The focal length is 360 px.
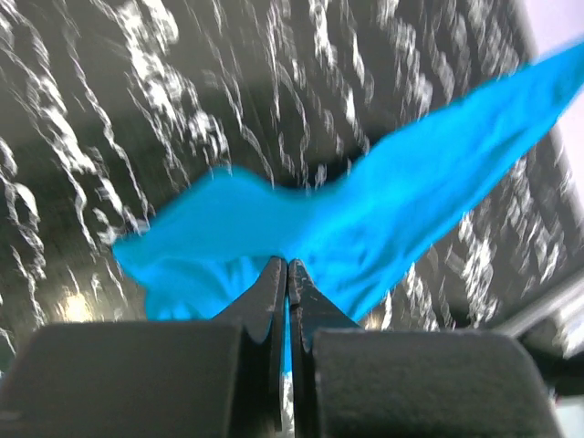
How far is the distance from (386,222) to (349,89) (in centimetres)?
18.0

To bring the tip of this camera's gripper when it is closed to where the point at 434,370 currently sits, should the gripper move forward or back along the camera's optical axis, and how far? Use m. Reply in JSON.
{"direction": "back", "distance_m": 0.118}

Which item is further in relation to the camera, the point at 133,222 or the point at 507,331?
the point at 507,331

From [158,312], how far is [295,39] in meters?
0.356

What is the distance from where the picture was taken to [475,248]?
532 mm

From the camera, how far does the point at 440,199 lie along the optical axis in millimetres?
500

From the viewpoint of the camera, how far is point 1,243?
322 millimetres

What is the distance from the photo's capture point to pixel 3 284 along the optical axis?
321mm

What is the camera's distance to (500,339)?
0.034 meters

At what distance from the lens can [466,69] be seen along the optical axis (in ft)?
1.783

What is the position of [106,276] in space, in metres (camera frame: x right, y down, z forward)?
(-0.186, 0.054, 0.352)

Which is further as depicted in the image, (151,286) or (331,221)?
(331,221)

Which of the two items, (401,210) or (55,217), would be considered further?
(401,210)

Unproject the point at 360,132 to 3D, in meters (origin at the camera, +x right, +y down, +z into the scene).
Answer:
(0.089, -0.118, 0.467)

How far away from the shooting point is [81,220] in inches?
13.63

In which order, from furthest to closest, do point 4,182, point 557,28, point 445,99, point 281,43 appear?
point 557,28, point 445,99, point 281,43, point 4,182

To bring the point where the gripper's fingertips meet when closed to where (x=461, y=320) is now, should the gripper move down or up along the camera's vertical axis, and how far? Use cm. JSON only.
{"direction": "down", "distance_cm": 12.4}

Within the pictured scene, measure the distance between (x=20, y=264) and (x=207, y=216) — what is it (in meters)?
0.176

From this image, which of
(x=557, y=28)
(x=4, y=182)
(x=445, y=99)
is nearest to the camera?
(x=4, y=182)

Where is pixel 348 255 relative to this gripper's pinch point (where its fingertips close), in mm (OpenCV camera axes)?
(69, 20, 285)

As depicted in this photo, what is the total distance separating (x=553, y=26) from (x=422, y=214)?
0.454 m

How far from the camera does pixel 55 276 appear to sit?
0.336m

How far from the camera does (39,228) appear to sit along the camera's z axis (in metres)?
0.333

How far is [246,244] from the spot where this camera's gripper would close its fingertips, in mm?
227

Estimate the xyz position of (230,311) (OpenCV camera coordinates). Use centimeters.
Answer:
(-1.6, 2.2, 8.8)

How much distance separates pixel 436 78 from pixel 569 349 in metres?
0.508

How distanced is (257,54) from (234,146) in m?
0.117
